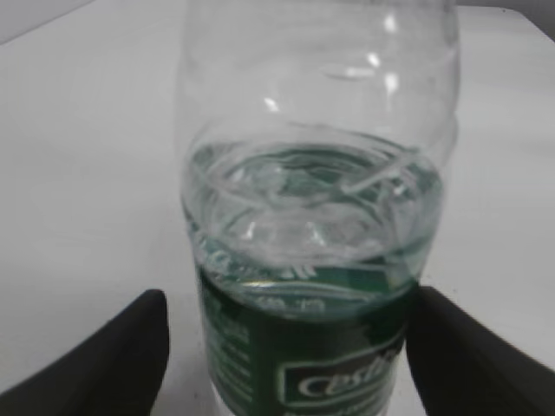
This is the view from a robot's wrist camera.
The distance from the camera to the surface at x=45, y=255 is 7.8 inches.
The photo places the surface at x=32, y=155 at a depth of 10.6 inches.
Seen from the camera, of the surface at x=518, y=195 and the surface at x=312, y=332 the further one is the surface at x=518, y=195.
Looking through the camera, the surface at x=470, y=41 is about 18.2 inches away.
The surface at x=277, y=328 appears at a camera distance of 3.4 inches.
